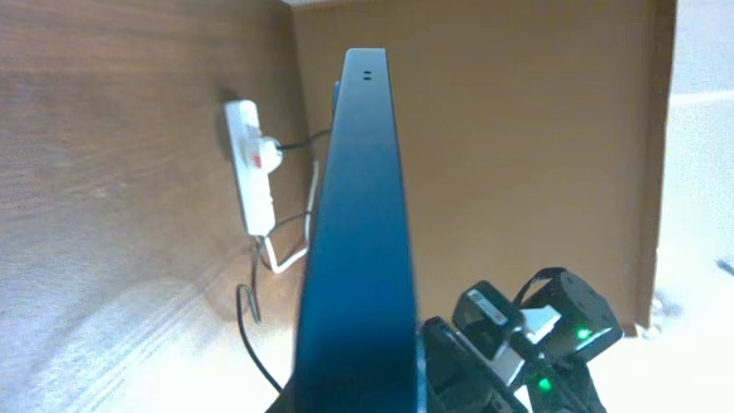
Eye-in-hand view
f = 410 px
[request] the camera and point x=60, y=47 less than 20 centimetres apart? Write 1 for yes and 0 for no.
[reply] 0
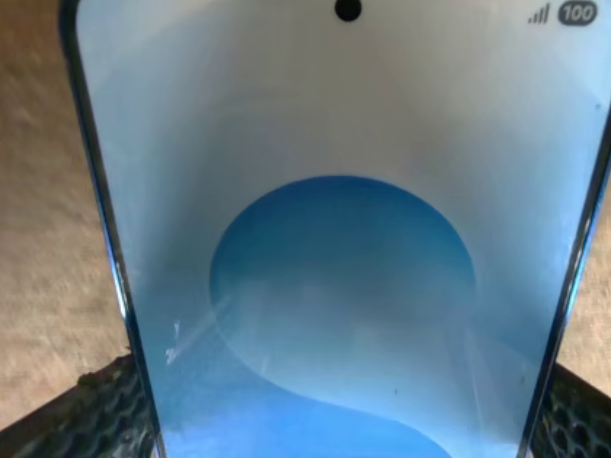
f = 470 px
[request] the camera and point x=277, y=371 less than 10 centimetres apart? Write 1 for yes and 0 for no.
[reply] 1
